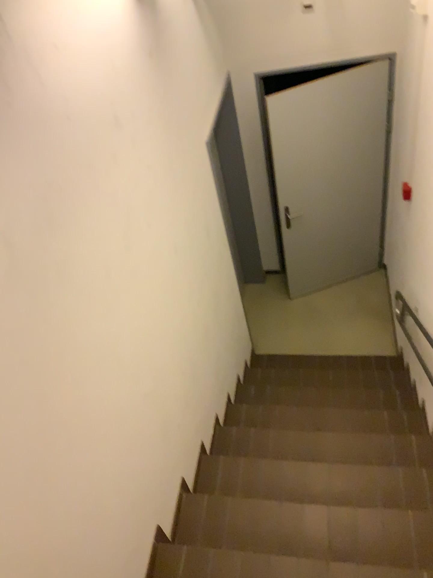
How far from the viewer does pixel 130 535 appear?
5.23 feet

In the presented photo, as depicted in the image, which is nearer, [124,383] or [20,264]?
[20,264]

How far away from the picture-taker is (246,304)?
4.67 metres

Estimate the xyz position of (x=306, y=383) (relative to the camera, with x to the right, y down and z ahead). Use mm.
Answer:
(666, 735, 3492)

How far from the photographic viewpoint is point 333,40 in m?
3.32

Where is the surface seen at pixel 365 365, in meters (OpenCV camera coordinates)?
(1.18, 0.65, 3.78)

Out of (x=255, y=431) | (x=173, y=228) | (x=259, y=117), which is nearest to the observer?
(x=173, y=228)

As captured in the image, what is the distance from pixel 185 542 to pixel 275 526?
0.38 metres

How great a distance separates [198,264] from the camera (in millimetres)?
2475

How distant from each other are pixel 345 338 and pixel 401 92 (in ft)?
6.67

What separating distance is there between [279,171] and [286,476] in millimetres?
2240

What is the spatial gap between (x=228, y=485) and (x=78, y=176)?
1679 mm

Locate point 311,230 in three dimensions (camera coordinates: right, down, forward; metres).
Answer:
(0.82, -0.45, 4.10)

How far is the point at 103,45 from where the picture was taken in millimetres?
1533

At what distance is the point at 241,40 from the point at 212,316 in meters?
2.02

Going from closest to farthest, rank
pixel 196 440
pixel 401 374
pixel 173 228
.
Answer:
pixel 173 228 → pixel 196 440 → pixel 401 374

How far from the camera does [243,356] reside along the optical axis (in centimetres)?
343

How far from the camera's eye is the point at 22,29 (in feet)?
3.68

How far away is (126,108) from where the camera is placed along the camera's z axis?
1.67 metres

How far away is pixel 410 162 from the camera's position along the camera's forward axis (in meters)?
3.19

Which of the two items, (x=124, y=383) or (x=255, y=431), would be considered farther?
(x=255, y=431)

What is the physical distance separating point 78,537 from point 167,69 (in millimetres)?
1818
